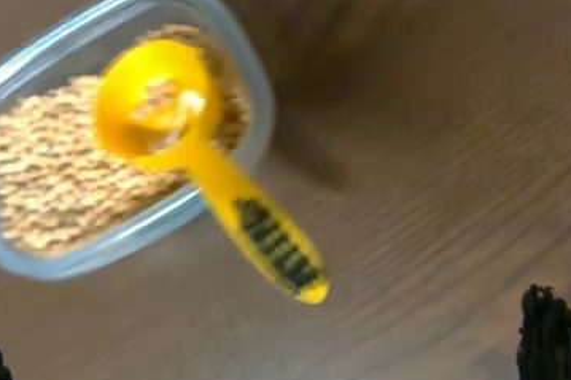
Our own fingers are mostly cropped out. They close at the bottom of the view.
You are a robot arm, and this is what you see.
Operator: Is the yellow scoop at (x=159, y=100) on the left or right of the gripper as seen in the photo?
Robot: left
Operator: Estimate how far the plastic tub at (x=88, y=38) sits to the left or right of the gripper tips. (in centimetres) Count right as positive.
Robot: -8.4
Operator: How far is the plastic tub at (x=88, y=38) displaced vertically from the end effector's aim, in the end effector frame, in centimetres? Positive means up.
Robot: 2.6
Operator: What's the forward offset of the plastic tub at (x=88, y=38) from the fingertips along the tool axis, in centimetres?
Robot: 20.4
Operator: The yellow scoop at (x=159, y=100): how far in front of the fingers, along the direction the hand points, in centimetres?
Robot: 19.7
